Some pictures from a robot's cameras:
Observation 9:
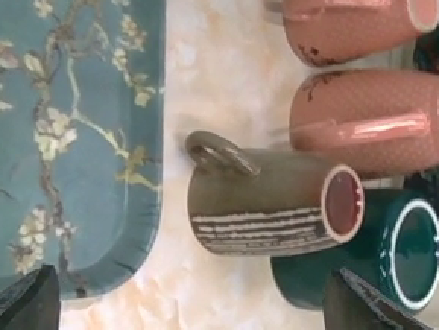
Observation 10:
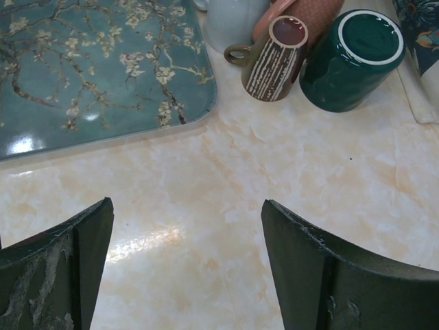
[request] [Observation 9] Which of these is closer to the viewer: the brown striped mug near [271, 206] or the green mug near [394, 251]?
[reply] the brown striped mug
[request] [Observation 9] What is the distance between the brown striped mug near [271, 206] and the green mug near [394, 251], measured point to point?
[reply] roughly 10.3 cm
